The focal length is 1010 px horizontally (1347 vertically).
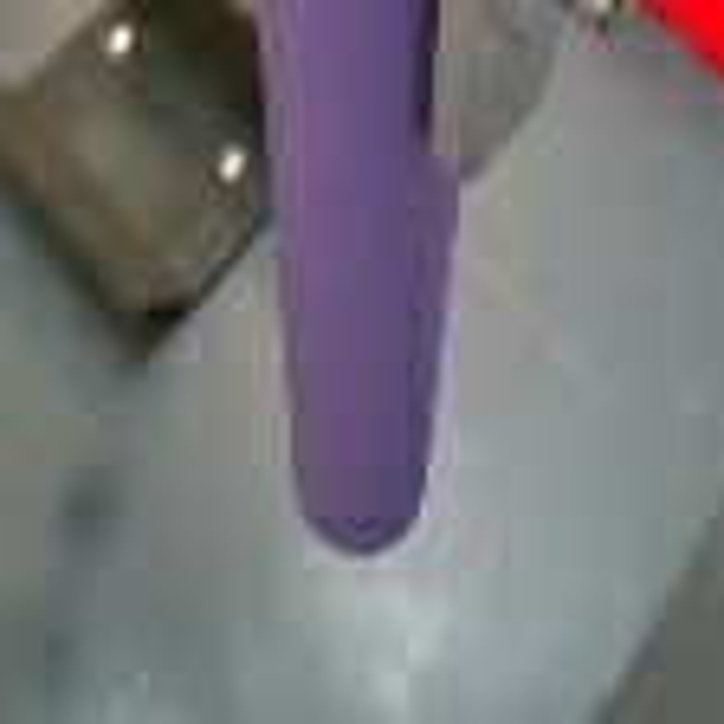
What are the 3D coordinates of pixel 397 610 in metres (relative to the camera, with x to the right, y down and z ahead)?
(0.014, 0.072, 0.406)

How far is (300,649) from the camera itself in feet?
1.31

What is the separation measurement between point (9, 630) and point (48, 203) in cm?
12.6

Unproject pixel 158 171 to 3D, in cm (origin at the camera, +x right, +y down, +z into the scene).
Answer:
(-9.3, -6.5, 45.3)

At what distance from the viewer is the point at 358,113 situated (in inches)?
5.38

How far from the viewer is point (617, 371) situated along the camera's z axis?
0.45m

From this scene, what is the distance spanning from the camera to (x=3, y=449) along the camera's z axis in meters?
0.41

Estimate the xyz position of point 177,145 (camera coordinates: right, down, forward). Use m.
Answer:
(-0.085, -0.075, 0.457)

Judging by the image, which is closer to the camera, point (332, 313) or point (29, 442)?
point (332, 313)

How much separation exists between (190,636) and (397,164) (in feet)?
0.92

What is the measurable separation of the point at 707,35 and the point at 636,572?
0.692ft

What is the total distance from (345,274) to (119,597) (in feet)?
0.86

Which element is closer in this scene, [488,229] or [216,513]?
[216,513]

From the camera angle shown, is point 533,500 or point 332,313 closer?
point 332,313

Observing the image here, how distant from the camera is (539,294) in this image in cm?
45.7

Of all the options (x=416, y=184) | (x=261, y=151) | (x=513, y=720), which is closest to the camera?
(x=416, y=184)

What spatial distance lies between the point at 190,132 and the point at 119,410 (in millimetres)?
104

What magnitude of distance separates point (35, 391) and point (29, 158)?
0.07m

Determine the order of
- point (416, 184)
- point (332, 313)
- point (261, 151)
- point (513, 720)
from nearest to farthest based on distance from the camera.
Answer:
1. point (416, 184)
2. point (332, 313)
3. point (513, 720)
4. point (261, 151)

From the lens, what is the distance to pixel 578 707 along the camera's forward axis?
0.40m

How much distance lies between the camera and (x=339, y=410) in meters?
0.20

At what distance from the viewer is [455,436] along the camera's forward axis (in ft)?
1.42

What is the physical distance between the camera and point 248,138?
0.46m
